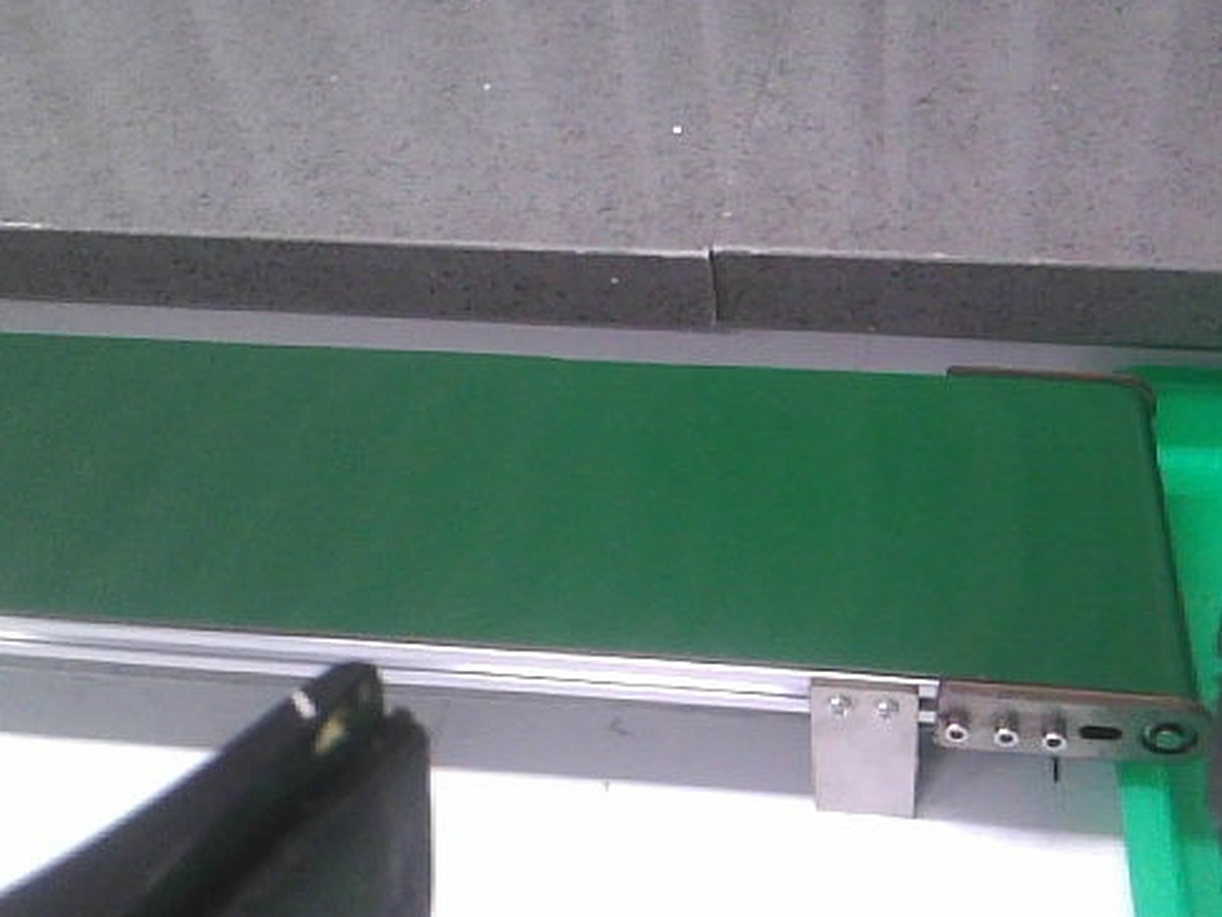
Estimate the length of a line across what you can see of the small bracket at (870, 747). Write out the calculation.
True size ≈ 3.3 cm
Endpoints: (812, 744), (917, 750)
Apparent size = √((917 − 812)² + (750 − 744)²) = 105 px
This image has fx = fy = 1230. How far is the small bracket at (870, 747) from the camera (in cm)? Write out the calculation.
Depth = focal length × true size ÷ apparent size = 1230 × 3.3 ÷ 105 = 38.7 cm
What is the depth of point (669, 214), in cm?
55.3
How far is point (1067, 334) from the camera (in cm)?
52.7
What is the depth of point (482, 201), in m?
0.57
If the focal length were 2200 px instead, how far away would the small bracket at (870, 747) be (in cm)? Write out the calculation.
Depth = focal length × true size ÷ apparent size = 2200 × 3.3 ÷ 105 = 69.1 cm
